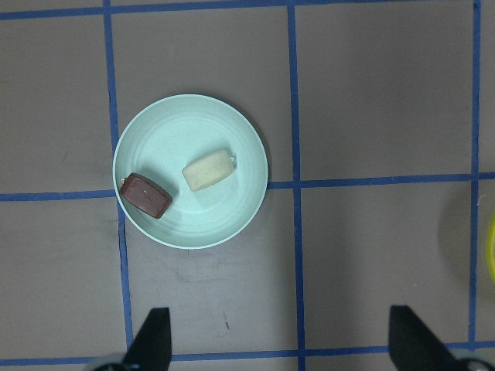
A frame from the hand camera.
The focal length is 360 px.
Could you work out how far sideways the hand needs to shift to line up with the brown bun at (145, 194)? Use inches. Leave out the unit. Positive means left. 5.6
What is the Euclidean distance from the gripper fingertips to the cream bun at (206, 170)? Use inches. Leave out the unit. 12.0
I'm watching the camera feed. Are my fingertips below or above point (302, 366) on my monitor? above
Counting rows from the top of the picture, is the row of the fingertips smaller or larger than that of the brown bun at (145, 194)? larger
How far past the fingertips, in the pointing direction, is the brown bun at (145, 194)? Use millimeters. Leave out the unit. 288
